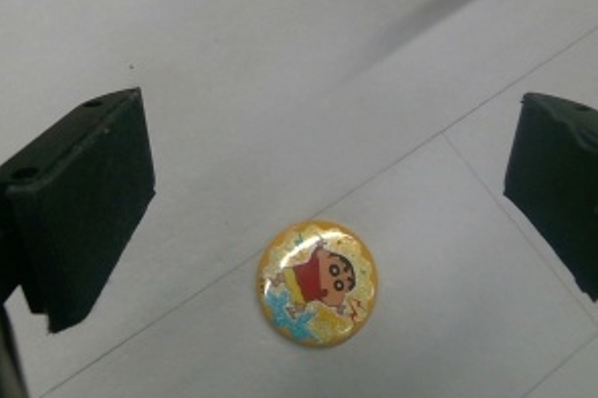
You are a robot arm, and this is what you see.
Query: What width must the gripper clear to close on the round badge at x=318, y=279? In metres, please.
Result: 0.042 m.
